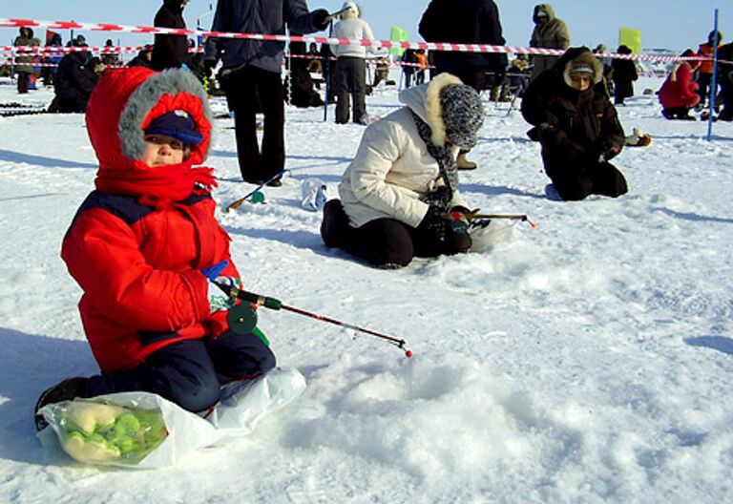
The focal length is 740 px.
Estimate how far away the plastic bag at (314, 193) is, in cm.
481.2
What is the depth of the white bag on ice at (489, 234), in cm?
396.9
